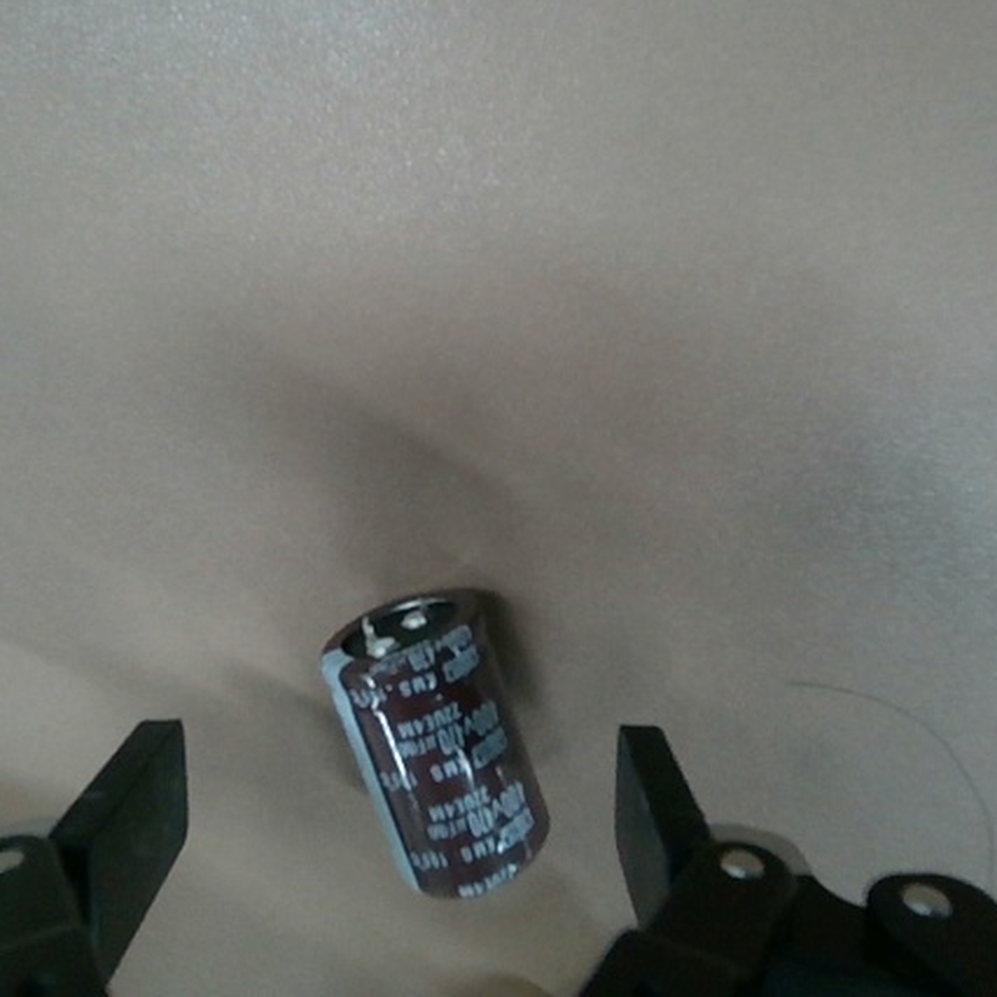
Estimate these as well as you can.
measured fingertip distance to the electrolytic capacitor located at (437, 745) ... 1.9 cm
